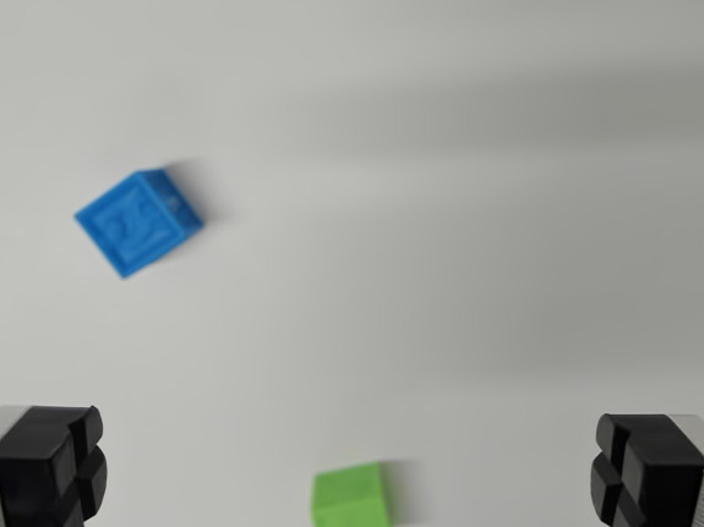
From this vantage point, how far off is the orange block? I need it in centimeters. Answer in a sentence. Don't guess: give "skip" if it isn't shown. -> skip
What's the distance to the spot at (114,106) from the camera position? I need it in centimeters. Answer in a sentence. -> The z-distance from the camera to the spot at (114,106) is 45.5 cm.
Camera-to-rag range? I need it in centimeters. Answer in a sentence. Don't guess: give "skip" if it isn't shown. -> skip
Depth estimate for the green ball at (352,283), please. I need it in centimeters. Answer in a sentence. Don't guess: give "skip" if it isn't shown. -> skip
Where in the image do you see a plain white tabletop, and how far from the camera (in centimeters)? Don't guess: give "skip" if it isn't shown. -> (451,213), 46.4 cm
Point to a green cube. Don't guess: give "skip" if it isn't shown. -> (354,512)
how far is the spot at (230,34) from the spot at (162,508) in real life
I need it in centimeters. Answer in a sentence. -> The estimated distance from the spot at (230,34) to the spot at (162,508) is 37.1 cm.
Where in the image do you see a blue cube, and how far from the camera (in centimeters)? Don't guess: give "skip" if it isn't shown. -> (140,220), 42.1 cm
